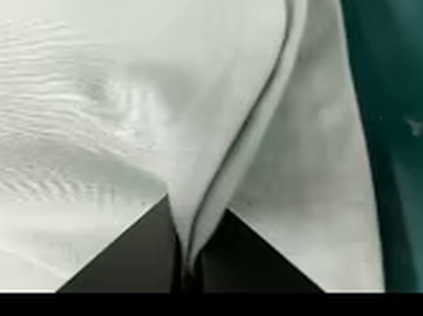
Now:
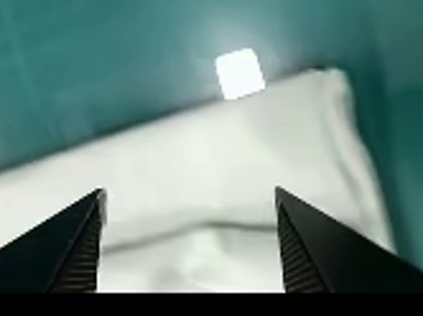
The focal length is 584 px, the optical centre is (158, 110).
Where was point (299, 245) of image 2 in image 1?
on the gripper
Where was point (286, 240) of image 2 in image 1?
on the gripper
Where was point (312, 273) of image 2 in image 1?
on the gripper
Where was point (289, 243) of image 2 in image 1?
on the gripper
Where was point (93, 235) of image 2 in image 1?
on the gripper
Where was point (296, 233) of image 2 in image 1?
on the gripper
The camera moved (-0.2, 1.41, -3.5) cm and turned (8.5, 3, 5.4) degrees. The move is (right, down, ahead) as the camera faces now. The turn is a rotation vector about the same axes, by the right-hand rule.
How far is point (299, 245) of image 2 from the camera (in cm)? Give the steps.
Match in image 1: it moves with the camera, so can't triangulate
Depth by eye ≈ 16.6 cm
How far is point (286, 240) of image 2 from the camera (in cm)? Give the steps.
Match in image 1: it moves with the camera, so can't triangulate
Depth by eye ≈ 18.0 cm
